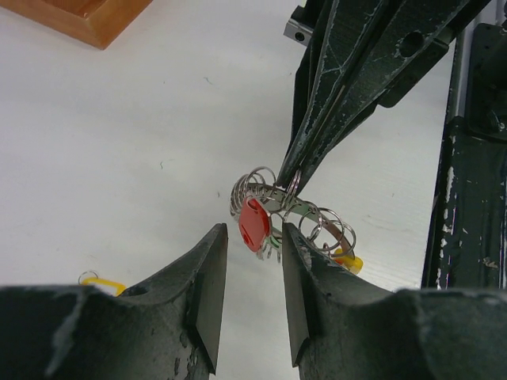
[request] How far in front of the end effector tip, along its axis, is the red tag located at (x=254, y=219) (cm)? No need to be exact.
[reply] 1 cm.
